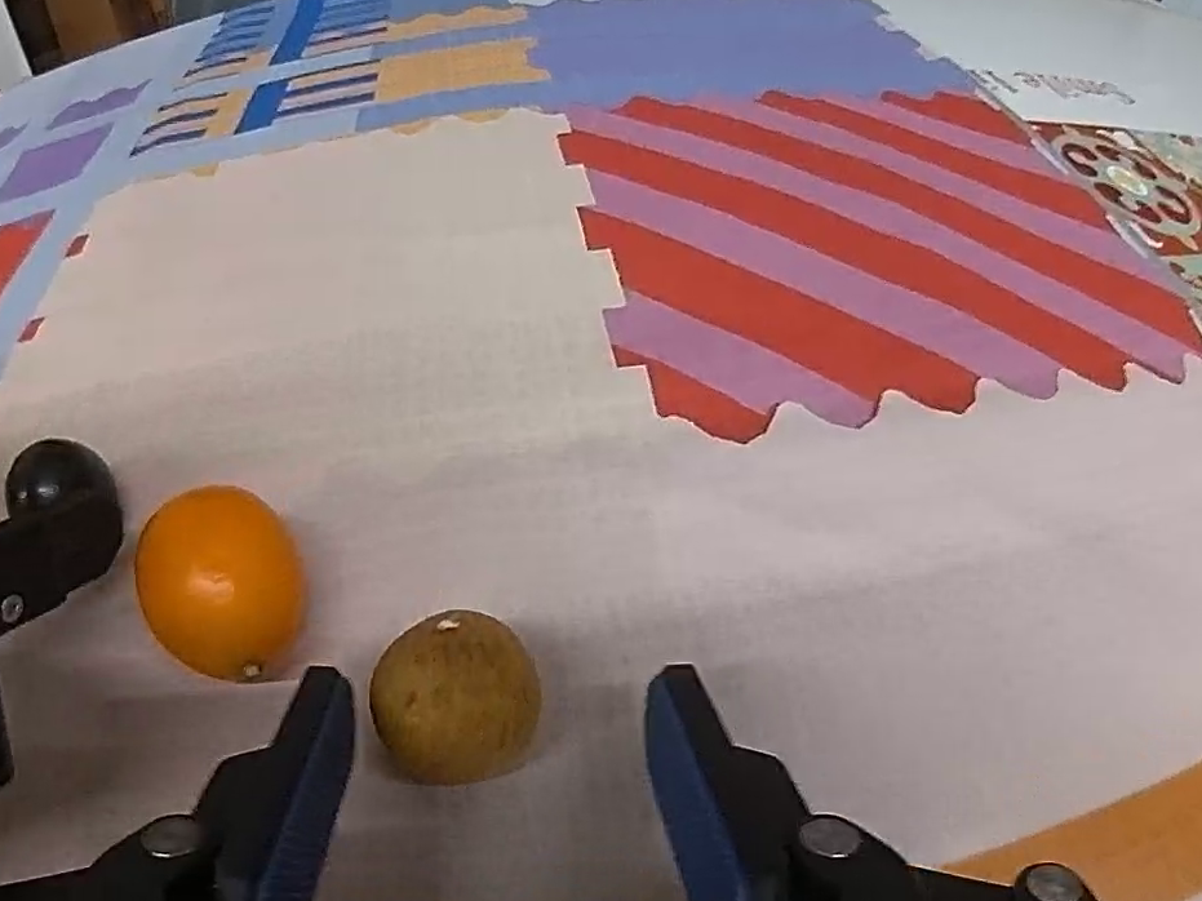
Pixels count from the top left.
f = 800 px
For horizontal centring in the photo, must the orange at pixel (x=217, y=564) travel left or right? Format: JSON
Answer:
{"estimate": "right"}
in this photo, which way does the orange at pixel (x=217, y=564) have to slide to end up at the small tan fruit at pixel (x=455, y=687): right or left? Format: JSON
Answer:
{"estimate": "right"}
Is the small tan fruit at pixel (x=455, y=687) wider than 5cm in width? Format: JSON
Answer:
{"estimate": false}
